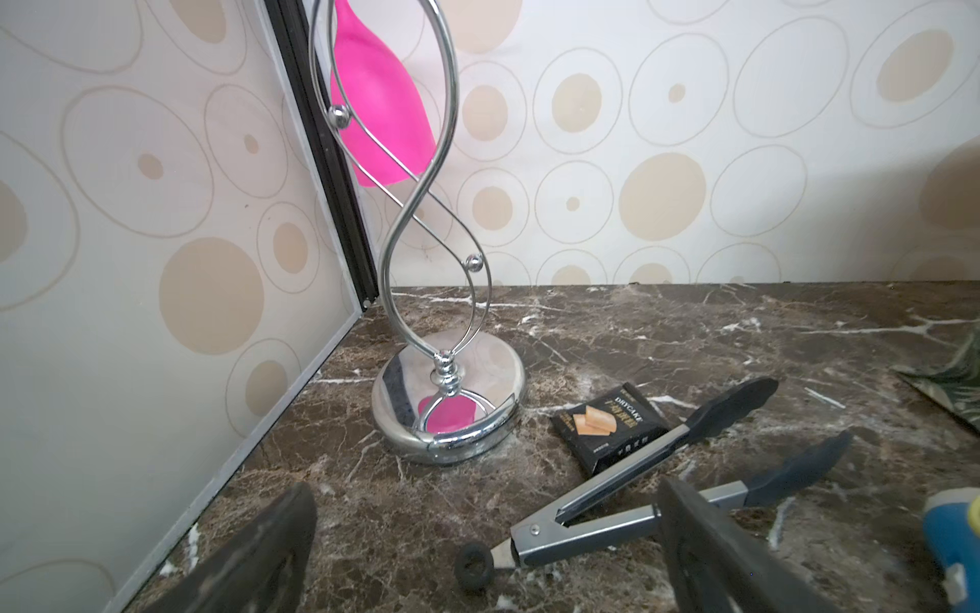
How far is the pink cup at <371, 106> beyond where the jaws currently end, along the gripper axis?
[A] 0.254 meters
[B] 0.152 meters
A
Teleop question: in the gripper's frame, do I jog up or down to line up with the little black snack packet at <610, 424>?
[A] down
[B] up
A
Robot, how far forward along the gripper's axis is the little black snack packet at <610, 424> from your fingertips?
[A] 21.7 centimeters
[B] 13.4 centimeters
B
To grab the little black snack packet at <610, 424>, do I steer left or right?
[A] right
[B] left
A
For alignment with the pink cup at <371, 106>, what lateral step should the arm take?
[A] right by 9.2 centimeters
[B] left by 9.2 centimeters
B
